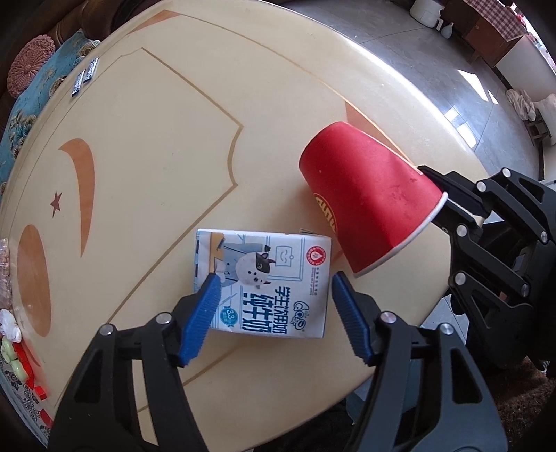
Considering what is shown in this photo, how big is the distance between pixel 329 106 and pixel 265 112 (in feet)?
0.208

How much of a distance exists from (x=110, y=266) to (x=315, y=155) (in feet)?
0.701

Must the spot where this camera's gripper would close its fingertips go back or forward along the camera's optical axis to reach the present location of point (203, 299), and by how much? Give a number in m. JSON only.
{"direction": "back", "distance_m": 0.043}

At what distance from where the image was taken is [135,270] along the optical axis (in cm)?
16.4

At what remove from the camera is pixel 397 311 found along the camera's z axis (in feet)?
0.522

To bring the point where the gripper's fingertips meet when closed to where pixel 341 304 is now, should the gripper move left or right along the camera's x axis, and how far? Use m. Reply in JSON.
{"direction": "right", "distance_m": 0.033}

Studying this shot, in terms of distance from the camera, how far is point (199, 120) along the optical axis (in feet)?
0.595

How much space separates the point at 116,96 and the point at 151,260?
23.7cm

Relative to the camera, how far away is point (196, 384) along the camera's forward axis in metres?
0.150

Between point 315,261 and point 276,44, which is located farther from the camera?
point 276,44

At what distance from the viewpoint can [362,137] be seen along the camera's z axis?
0.120 metres

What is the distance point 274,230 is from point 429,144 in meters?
0.192

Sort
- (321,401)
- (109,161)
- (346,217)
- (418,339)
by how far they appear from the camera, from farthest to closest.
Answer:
(109,161), (321,401), (346,217), (418,339)

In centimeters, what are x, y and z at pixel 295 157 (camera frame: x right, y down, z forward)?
(1.5, -5.6, 17.6)

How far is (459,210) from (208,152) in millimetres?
198

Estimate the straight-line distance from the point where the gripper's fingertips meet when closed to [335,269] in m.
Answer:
0.057

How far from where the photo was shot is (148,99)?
187 millimetres

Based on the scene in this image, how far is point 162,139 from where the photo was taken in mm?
179

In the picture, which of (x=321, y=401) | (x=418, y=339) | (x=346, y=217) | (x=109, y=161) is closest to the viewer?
(x=418, y=339)

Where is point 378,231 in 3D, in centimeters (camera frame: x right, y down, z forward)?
(5.2, 0.4, 10.2)

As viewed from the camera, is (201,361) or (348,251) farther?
(201,361)

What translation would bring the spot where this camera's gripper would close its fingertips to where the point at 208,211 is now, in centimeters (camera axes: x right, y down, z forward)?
(-5.7, -4.5, 4.0)

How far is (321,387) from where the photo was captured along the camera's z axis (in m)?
0.151

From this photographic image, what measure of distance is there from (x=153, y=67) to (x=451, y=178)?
349 millimetres

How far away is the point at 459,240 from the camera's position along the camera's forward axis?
90 mm

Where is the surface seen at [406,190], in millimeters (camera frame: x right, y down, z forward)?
(70, -18, 101)

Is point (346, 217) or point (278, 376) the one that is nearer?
point (346, 217)
